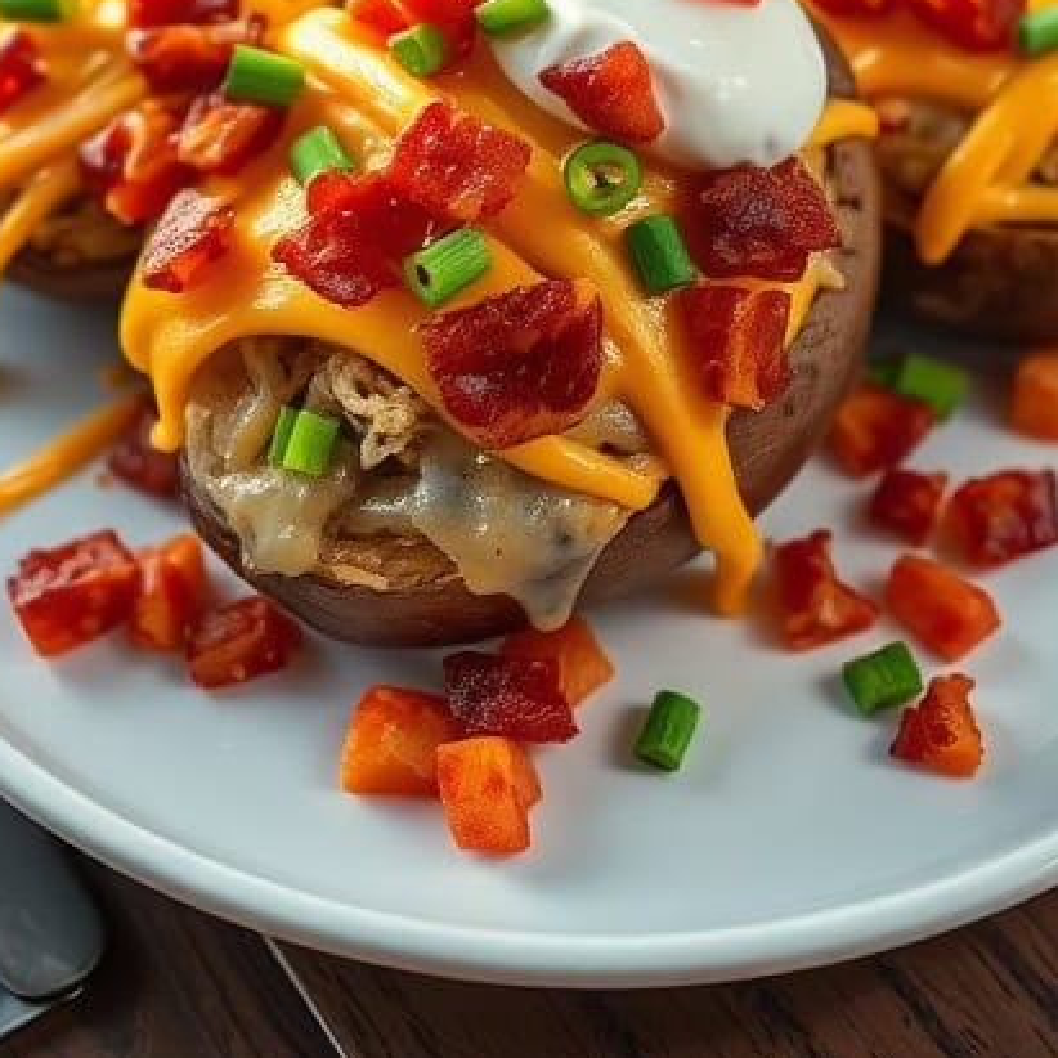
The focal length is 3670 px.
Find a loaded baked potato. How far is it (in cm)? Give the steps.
Pixel: (518, 284)
Opposite edges: (227, 557), (804, 14)
Size in pixels = sqrt((804 - 227)^2 + (557 - 14)^2) = 792 px
Real size: about 10.0 cm
Depth = focal length * real size / size in pixels = 3670 * 10.0 / 792 = 46.3 cm
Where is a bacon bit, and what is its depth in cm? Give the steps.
Pixel: (518, 361)
Opposite edges: (441, 400), (601, 315)
Size in pixels = sqrt((601 - 441)^2 + (400 - 315)^2) = 181 px
Real size: about 2.2 cm
Depth = focal length * real size / size in pixels = 3670 * 2.2 / 181 = 44.6 cm
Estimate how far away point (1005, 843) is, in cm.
45.7
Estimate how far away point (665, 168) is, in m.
0.467
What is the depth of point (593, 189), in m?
0.460
